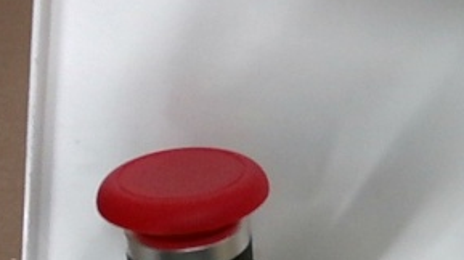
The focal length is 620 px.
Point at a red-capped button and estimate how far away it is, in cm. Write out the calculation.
Position in the image: (180, 196)
Endpoints: (97, 198), (265, 198)
Size in pixels = 265 - 97 = 168 px
Actual size ≈ 3.7 cm
Depth = focal length * actual size / size in pixels = 620 * 3.7 / 168 = 13.7 cm
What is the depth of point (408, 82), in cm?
17.6
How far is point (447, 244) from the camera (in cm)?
19.5
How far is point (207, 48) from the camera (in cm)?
16.8
